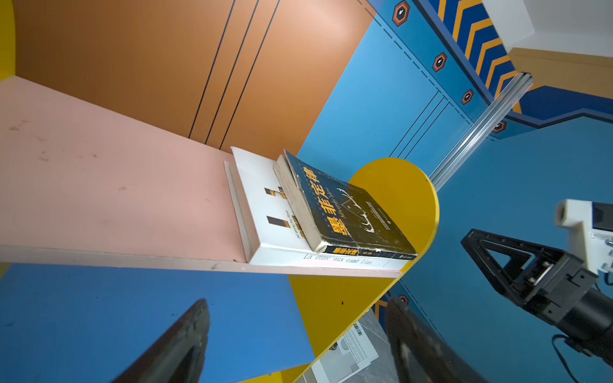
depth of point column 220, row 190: 25.4 centimetres
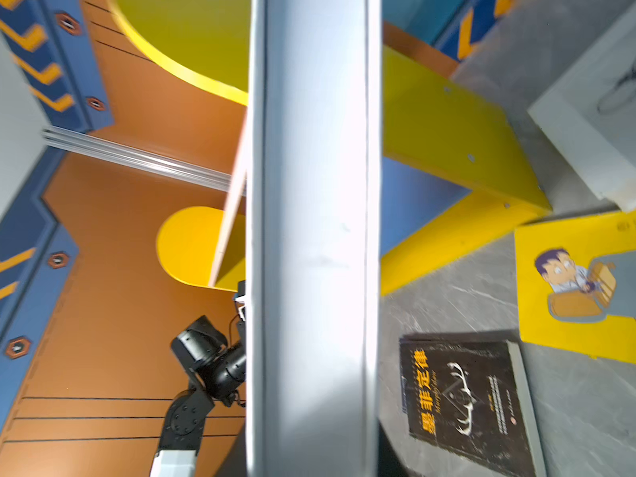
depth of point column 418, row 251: 57.5 centimetres
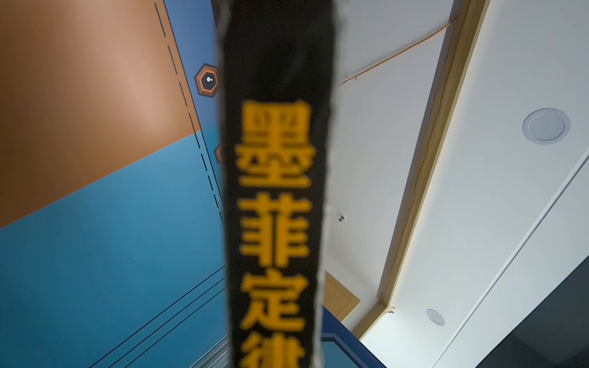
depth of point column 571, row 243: 131.5 centimetres
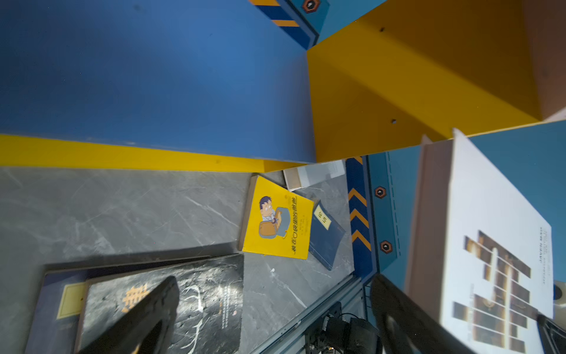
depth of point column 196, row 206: 33.1 centimetres
